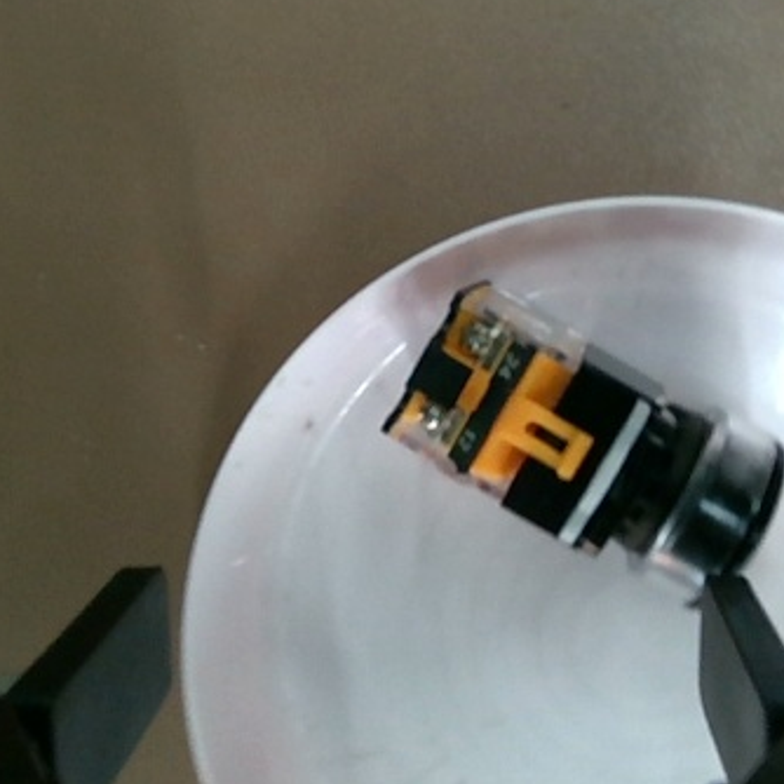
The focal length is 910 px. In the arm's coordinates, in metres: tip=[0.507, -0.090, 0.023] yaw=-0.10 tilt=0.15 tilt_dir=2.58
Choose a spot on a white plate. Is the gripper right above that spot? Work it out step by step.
White plate: at (407, 660)
Where the gripper would land: (465, 550)
Gap right in the image ≈ -0.014 m
Gap up in the image ≈ -0.024 m
Image right, in the arm's axes = (cos(yaw), sin(yaw)) = (cos(-0.10), sin(-0.10)) = (0.995, -0.100)
Image up, in the arm's axes = (-sin(yaw), cos(yaw)) = (0.100, 0.995)
Move = gap right × image right + gap up × image up = -0.014 × (0.995, -0.100) + (-0.024) × (0.100, 0.995) = (-0.016, -0.022) m
Target = tip + move = (0.507, -0.090) + (-0.016, -0.022) = (0.491, -0.112) m
Distance to move = √((-0.016)² + (-0.022)²) = 0.027 m
Lined up (within 0.02 m)? 0.027 ≥ 0.02, so no
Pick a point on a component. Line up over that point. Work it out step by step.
Component: at (515, 404)
Where the gripper would land: (465, 550)
Gap right in the image ≈ 0.014 m
Gap up in the image ≈ 0.037 m
Image right, in the arm's axes = (cos(yaw), sin(yaw)) = (cos(-0.10), sin(-0.10)) = (0.995, -0.100)
Image up, in the arm's axes = (-sin(yaw), cos(yaw)) = (0.100, 0.995)
Move = gap right × image right + gap up × image up = 0.014 × (0.995, -0.100) + 0.037 × (0.100, 0.995) = (0.018, 0.035) m
Target = tip + move = (0.507, -0.090) + (0.018, 0.035) = (0.525, -0.055) m
Distance to move = √(0.018² + 0.035²) = 0.039 m
Lined up before moving (within 0.02 m)? 0.039 ≥ 0.02, so no
